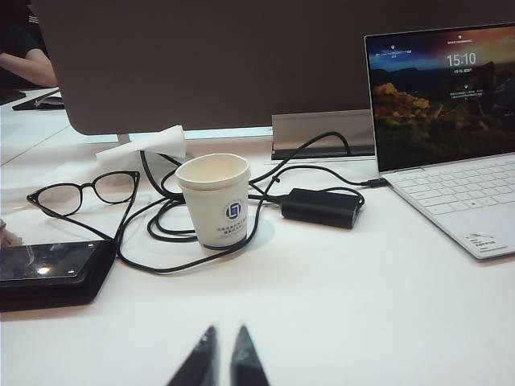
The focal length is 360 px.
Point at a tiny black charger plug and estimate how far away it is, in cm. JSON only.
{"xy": [326, 208], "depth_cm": 43.5}
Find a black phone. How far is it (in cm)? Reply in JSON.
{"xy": [59, 273], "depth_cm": 34.6}
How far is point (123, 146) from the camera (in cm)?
57.2
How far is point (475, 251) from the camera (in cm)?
36.4
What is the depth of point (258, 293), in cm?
34.2
